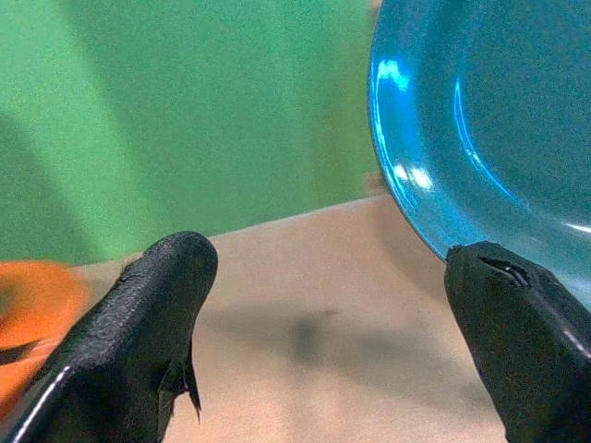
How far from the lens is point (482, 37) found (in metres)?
0.180

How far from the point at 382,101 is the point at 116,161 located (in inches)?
11.61

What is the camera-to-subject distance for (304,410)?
8.19 inches

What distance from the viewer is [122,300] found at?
67 millimetres

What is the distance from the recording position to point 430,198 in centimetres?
18.9

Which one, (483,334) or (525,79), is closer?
(483,334)

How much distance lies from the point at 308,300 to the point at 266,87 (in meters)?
0.208

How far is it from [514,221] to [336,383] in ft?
0.427

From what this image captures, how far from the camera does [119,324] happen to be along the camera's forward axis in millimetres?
62

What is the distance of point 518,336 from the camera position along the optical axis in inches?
2.77

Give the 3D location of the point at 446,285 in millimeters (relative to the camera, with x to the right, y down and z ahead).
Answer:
(40, 17, 100)

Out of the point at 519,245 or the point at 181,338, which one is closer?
the point at 181,338

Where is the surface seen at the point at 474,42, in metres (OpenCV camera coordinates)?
(0.086, -0.087, 0.182)

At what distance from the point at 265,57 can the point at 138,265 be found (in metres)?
0.315

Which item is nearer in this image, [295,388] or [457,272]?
[457,272]

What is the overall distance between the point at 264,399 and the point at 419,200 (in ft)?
0.469

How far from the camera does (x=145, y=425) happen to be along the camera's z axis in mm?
66

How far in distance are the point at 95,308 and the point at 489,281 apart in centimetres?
7.8

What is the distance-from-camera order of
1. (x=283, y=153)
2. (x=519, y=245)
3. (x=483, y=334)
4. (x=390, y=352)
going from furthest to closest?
1. (x=283, y=153)
2. (x=390, y=352)
3. (x=519, y=245)
4. (x=483, y=334)

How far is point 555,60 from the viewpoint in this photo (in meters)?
0.166

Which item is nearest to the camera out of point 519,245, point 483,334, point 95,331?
point 95,331

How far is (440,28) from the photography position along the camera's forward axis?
18.4 centimetres

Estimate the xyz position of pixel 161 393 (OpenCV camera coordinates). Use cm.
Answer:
(-2.6, 3.2, 6.9)
